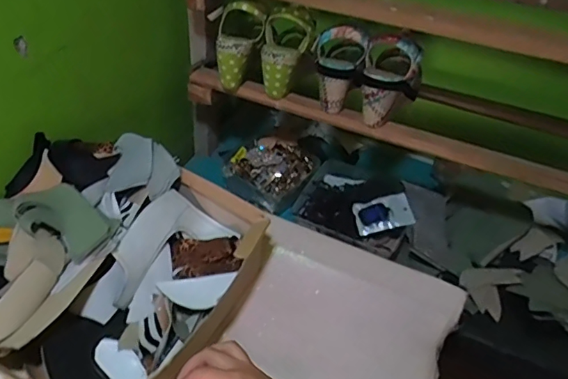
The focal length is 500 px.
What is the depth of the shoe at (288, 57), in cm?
83.4
